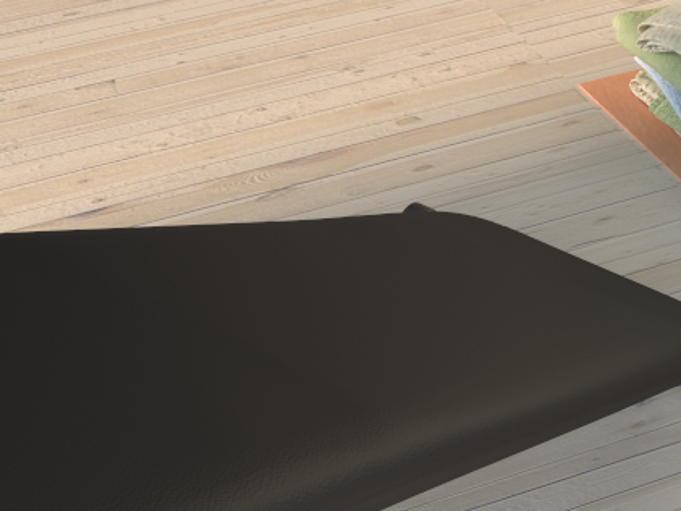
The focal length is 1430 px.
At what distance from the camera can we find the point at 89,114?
1.98m

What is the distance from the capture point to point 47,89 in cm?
203

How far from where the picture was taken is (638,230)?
1.81 metres

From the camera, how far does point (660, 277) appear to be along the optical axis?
1741 mm

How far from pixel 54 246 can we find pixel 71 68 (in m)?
1.14

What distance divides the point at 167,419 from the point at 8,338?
4.2 inches

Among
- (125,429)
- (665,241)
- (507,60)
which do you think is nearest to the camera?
(125,429)

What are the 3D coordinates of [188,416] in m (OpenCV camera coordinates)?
(-0.08, 0.09, 0.77)

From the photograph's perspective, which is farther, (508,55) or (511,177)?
(508,55)

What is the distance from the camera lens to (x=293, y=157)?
191 cm

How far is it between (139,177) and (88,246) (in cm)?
88

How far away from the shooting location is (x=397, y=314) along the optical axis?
111 cm

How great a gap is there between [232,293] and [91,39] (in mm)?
1208

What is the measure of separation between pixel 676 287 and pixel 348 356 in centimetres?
85

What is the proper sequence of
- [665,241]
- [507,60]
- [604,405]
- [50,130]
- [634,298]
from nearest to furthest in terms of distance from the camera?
[604,405]
[634,298]
[665,241]
[50,130]
[507,60]

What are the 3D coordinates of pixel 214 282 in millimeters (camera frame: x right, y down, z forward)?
(-90, 19, 1030)

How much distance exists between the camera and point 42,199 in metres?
1.83

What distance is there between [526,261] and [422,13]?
827mm

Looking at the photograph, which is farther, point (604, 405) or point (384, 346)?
point (604, 405)

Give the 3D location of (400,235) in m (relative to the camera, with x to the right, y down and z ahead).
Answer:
(0.06, -0.02, 1.40)

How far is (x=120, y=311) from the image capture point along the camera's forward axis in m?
0.90

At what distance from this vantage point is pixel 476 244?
1464mm

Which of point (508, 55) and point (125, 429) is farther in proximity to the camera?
point (508, 55)
